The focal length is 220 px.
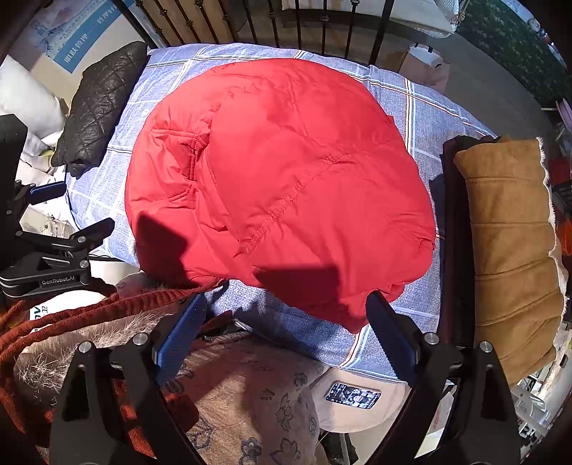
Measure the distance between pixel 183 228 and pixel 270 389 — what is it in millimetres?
280

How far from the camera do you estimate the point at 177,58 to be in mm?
474

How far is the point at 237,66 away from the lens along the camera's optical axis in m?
0.27

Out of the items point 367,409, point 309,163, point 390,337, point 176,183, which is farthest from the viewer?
point 367,409

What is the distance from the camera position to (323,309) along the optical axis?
0.26m

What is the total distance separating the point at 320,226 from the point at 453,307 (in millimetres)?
324

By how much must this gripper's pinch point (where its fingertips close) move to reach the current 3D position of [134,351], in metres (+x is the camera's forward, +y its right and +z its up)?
(-0.068, -0.060, -0.010)

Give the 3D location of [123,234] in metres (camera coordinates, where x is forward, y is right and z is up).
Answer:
(0.411, -0.377, -0.002)

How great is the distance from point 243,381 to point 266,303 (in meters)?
0.16

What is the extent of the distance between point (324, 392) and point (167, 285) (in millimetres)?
500

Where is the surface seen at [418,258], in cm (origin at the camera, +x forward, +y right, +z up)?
(18.9, 13.1, -2.5)

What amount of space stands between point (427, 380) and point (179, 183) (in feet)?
1.20

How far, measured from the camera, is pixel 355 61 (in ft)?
2.23

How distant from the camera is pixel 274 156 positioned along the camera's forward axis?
0.703ft

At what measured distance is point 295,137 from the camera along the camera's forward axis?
214 millimetres

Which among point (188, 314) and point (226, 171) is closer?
point (188, 314)

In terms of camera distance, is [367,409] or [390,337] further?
[367,409]

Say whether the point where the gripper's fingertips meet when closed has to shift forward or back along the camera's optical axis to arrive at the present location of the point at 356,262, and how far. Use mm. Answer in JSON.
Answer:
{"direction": "forward", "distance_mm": 77}

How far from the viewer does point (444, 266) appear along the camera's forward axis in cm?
33.7

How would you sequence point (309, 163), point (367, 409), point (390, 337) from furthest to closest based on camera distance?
point (367, 409), point (309, 163), point (390, 337)

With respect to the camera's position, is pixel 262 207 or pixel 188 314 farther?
pixel 262 207

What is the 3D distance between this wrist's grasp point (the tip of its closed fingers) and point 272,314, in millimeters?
265

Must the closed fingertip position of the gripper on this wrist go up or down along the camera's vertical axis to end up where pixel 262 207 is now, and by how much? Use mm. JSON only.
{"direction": "up", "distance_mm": 63}

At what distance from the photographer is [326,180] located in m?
0.21

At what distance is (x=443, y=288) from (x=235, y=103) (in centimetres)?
45.4

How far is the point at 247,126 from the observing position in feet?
0.72

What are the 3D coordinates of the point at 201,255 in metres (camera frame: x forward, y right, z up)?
(0.352, -0.141, -0.037)
